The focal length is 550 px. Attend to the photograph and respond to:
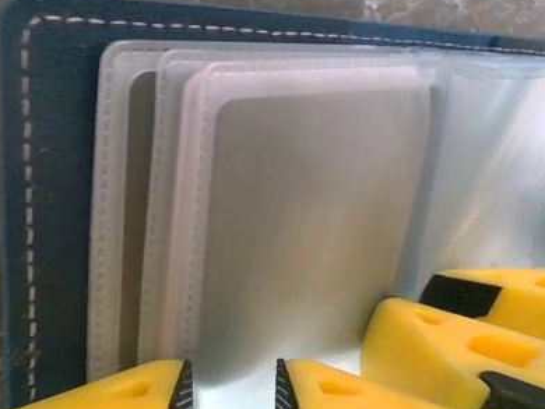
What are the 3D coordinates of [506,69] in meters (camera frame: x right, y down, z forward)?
(0.055, -0.032, 0.132)

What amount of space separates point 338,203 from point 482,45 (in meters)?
0.053

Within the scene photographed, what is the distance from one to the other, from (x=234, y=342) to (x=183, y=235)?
0.086 feet

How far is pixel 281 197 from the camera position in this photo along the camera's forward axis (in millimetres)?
98

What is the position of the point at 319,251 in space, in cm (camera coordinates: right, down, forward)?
(0.9, 0.9, 10.8)

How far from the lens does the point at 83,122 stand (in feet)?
0.246

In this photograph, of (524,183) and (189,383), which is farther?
(524,183)

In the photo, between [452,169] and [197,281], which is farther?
[452,169]

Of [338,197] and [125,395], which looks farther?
[338,197]

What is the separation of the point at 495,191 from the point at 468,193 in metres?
0.012

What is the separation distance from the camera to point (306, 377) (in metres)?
0.083

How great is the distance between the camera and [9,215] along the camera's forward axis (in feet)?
0.241

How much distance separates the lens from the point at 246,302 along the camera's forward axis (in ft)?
0.330

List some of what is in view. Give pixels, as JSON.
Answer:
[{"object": "stacked clear sleeves", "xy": [275, 196]}]

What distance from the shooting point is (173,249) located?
0.088 metres

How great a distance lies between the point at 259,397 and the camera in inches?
4.48

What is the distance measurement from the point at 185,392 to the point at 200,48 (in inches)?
2.11

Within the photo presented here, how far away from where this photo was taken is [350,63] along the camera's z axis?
0.100 m
